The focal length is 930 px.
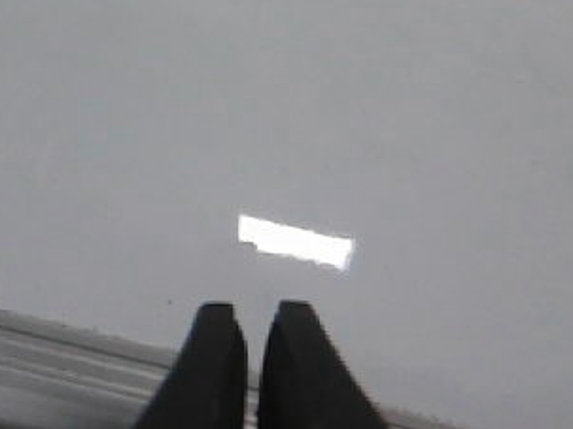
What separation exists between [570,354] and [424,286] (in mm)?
29

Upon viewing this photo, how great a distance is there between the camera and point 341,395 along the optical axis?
0.092m

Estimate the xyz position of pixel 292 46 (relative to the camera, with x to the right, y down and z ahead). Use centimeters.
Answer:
(0.1, -3.1, 16.9)

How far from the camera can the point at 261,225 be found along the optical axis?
0.170m

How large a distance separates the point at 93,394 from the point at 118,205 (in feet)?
0.109

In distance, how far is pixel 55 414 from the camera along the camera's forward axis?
0.542ft

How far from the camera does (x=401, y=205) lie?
172mm

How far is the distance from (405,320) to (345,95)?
1.67 inches

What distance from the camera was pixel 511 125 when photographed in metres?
0.173

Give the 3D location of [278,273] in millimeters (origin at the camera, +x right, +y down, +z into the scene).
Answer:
(-1, 10, 171)

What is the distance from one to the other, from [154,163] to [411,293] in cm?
5.2

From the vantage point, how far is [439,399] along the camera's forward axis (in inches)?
6.90

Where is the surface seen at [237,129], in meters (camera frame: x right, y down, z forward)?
(-0.009, -0.015, 0.168)

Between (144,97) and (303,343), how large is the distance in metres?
0.078

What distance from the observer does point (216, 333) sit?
10.4 cm

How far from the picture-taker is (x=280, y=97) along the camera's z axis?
0.169 meters

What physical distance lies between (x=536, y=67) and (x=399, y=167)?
0.032 metres

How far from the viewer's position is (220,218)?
0.169m
